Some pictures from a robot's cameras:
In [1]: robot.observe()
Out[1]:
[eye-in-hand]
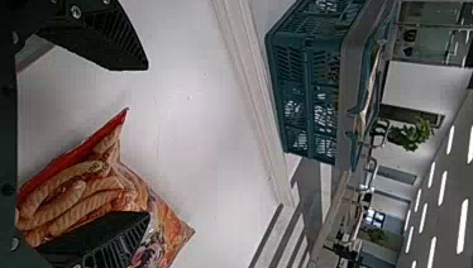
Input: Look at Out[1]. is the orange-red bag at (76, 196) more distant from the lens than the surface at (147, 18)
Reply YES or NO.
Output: NO
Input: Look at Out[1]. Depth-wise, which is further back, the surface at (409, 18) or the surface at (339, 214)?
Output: The surface at (409, 18)
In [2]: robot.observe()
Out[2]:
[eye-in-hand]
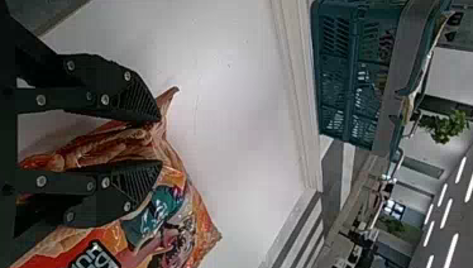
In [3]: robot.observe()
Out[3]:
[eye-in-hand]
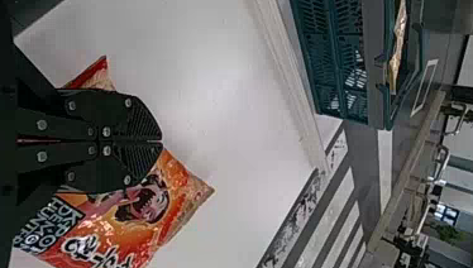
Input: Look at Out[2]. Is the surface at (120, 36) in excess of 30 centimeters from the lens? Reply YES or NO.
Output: NO
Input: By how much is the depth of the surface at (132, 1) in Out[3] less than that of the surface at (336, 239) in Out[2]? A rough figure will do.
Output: 578 centimeters
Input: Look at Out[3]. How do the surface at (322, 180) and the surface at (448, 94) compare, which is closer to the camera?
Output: The surface at (322, 180)
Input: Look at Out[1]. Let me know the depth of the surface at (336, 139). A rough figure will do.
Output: 52 centimeters
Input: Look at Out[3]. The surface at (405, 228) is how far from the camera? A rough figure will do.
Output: 761 centimeters
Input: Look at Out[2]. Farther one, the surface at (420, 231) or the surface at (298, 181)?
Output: The surface at (420, 231)
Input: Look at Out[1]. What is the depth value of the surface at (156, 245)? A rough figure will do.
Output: 26 centimeters
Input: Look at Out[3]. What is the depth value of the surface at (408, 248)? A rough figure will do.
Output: 714 centimeters
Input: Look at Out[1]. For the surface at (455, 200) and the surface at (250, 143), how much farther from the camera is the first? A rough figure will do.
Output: 606 centimeters
